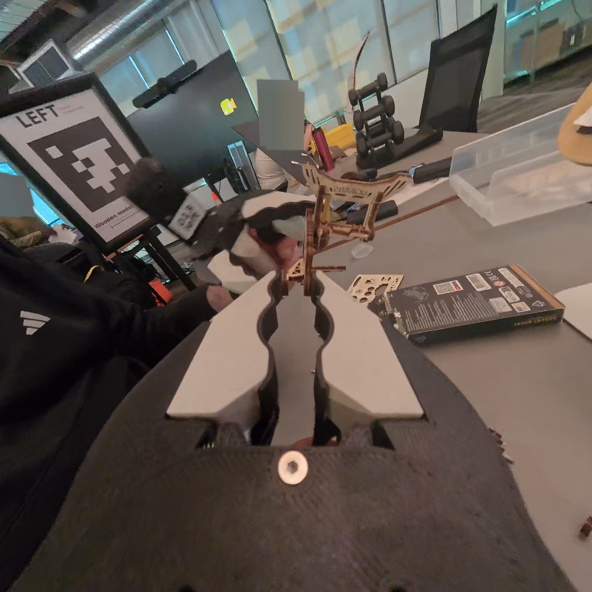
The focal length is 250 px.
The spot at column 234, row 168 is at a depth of 1.9 meters.
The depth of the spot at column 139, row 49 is 3.5 meters.
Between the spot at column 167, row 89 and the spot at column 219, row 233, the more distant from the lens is the spot at column 167, row 89.
